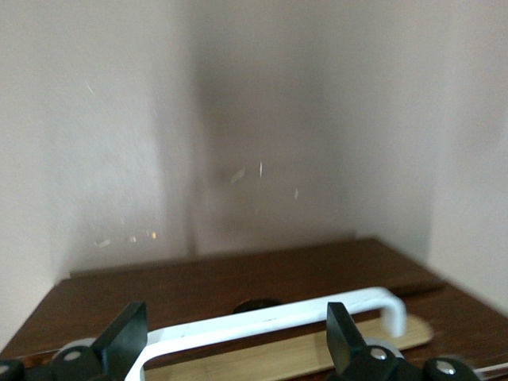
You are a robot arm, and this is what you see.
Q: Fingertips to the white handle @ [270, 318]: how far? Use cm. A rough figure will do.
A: approximately 2 centimeters
